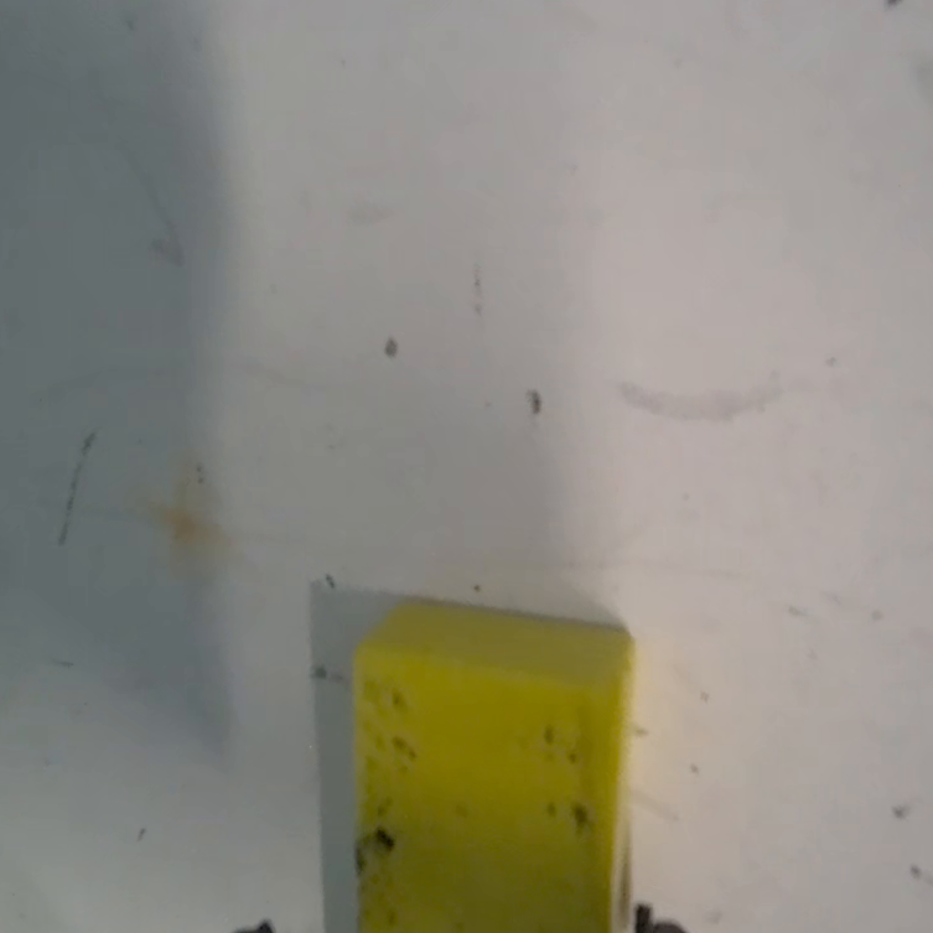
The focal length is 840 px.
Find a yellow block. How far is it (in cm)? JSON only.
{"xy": [490, 808], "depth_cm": 8.6}
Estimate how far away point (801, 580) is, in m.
0.086
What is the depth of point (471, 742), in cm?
8.5
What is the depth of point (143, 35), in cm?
9.6
